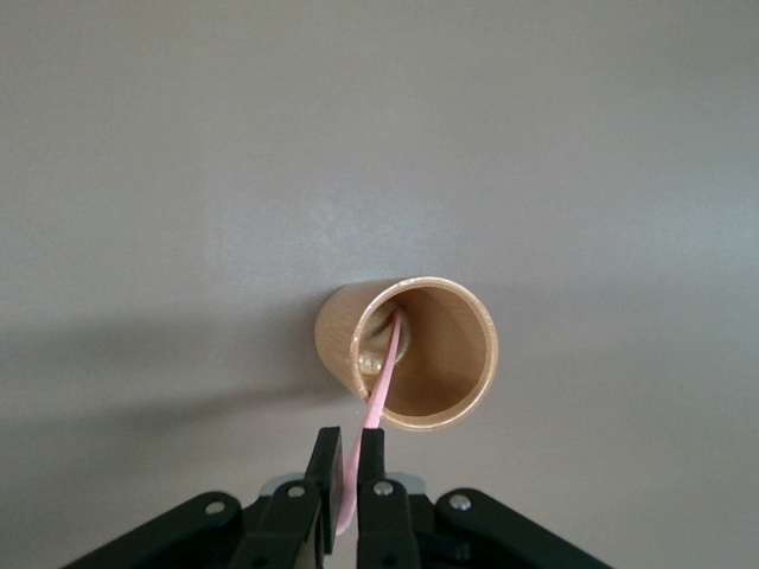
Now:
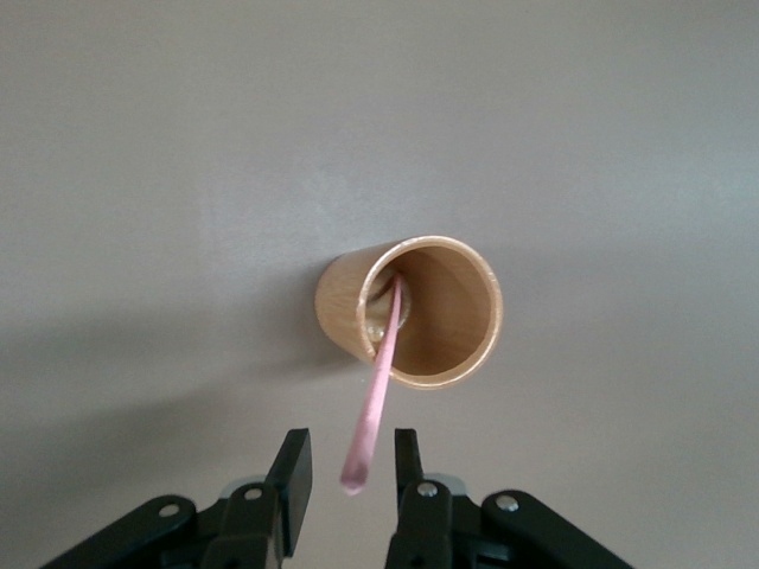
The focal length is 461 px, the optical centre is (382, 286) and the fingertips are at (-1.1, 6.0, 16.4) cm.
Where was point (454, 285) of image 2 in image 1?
[452, 324]
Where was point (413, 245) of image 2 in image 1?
[410, 285]
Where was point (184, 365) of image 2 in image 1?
[183, 385]
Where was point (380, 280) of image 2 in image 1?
[380, 314]
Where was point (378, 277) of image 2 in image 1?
[377, 313]
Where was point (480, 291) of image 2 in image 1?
[477, 333]
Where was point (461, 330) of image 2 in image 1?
[457, 370]
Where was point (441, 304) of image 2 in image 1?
[439, 342]
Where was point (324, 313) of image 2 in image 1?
[322, 344]
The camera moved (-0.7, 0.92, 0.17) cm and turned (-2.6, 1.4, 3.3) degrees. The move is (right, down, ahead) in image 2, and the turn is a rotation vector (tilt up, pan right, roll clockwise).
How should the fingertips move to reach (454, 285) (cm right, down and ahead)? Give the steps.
In image 1: (452, 324)
Lens distortion: small, but the shift is too small to rely on once the turn is undone
Estimated depth ≈ 27.5 cm
Right of the camera = (x - centre x) · depth / focal length = (454 - 382) · 27.5 / 461 = 4.3 cm
Down from the camera = (y - centre y) · depth / focal length = (285 - 286) · 27.5 / 461 = -0.1 cm
From the fingertips = (right, down, depth) - fingertips = (4.3, -0.1, 27.5) - (-1.1, 6.0, 16.4) = (5.4, -6.1, 11.1) cm
Would the fingertips close on that exact spot? no
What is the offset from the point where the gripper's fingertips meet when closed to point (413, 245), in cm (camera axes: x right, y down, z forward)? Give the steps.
In image 1: (410, 285)
Lens distortion: small
Without the rotation = (410, 285) rotated by (2.6, -1.4, -3.3) degrees = (398, 263)
Parallax in y = 263 - 245 = 18 px
Pixels from centre = 263 - 286 = -23 px
Depth = (focal length · move down - pixels from centre · move ahead) / parallax = (461 · 0.92 - (-23) · 0.17) / 18 = (424.12 - (-3.91)) / 18 = 428.03 / 18 = 23.8 cm
Right of the camera = (x - centre x) · depth / focal length = (413 - 382) · 23.8 / 461 = 1.6 cm
Down from the camera = (y - centre y) · depth / focal length = (245 - 286) · 23.8 / 461 = -2.1 cm
From the fingertips = (right, down, depth) - fingertips = (1.6, -2.1, 23.8) - (-1.1, 6.0, 16.4) = (2.7, -8.1, 7.4) cm
Would the fingertips close on that exact spot? no
